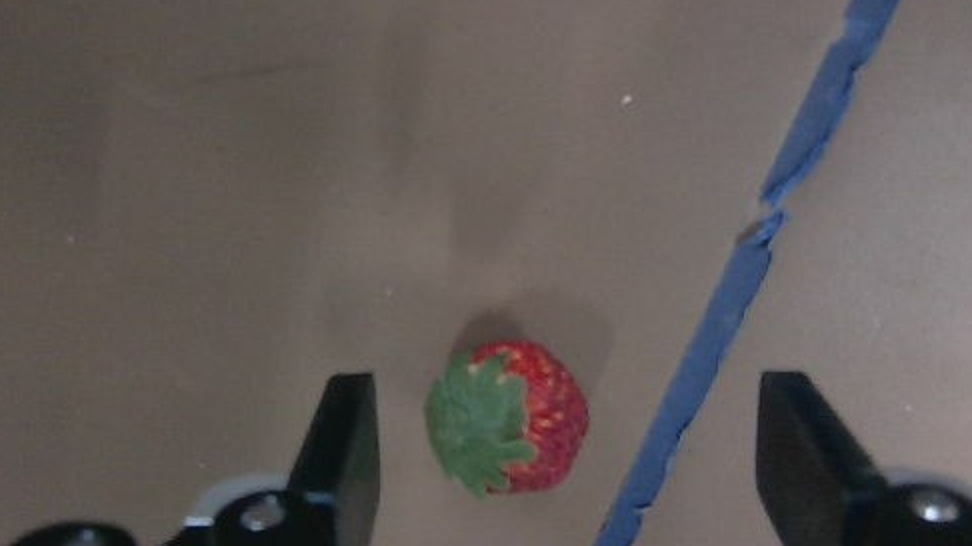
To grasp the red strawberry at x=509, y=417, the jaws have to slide left.
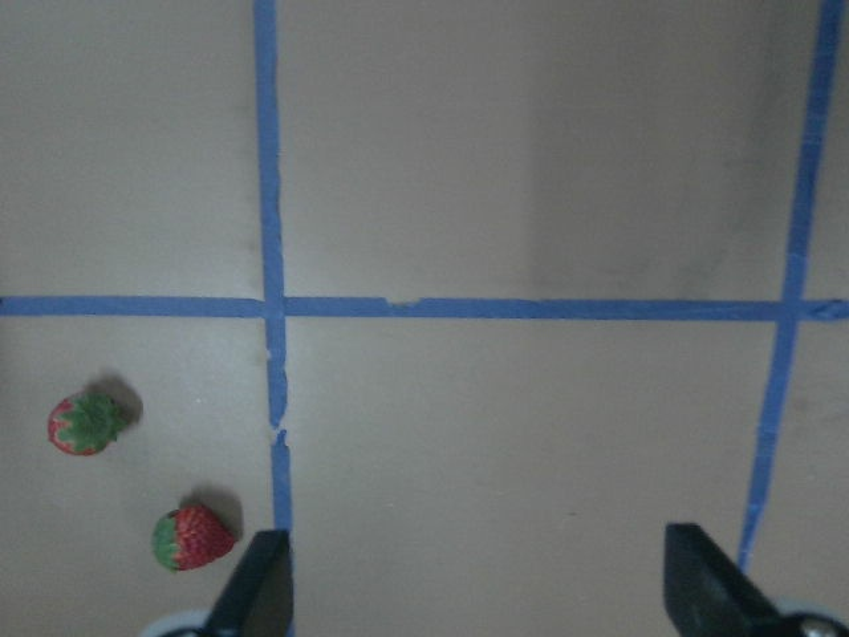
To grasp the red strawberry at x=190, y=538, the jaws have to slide left.
